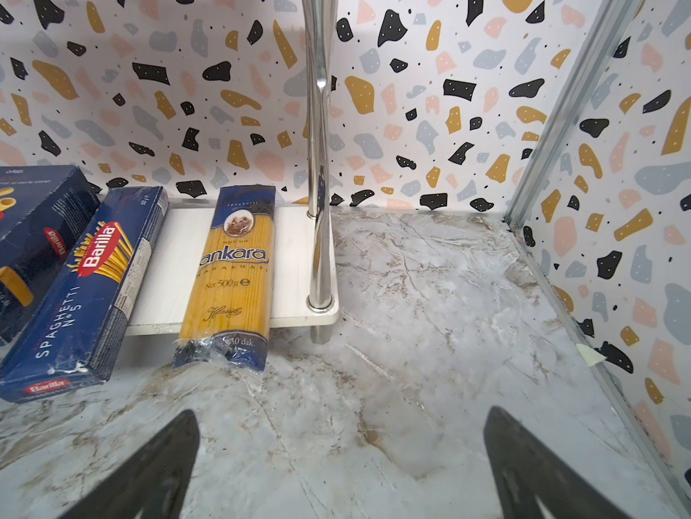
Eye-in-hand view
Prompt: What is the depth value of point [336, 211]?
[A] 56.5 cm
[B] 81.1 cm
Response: [A]

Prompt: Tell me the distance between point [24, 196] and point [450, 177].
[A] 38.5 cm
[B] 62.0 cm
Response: [B]

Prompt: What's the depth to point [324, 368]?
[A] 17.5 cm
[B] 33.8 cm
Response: [B]

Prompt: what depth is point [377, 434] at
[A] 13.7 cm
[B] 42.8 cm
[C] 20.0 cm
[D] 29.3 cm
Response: [D]

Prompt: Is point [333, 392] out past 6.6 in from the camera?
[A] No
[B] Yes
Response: [B]

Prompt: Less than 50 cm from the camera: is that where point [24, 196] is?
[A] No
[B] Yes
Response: [B]

